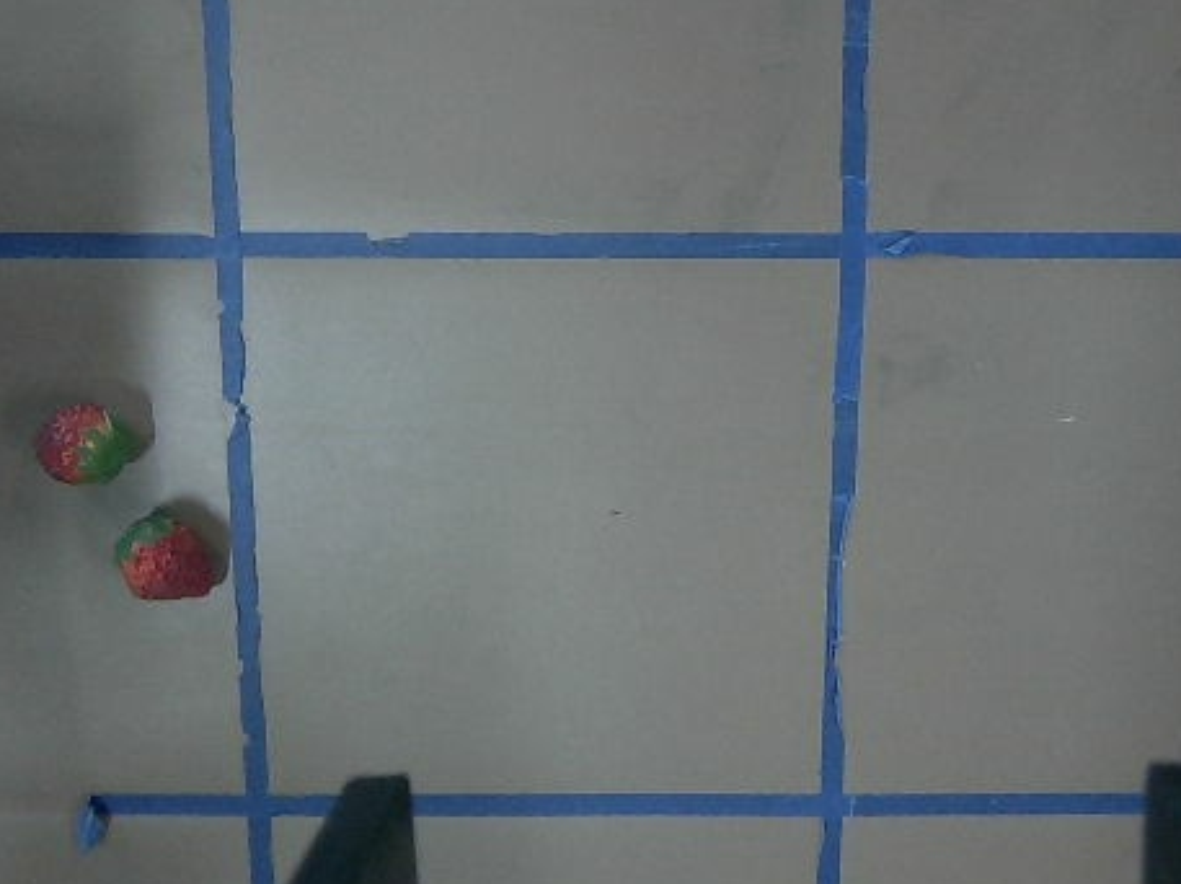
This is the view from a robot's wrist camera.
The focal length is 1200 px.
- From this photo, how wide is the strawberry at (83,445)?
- 1.3 inches
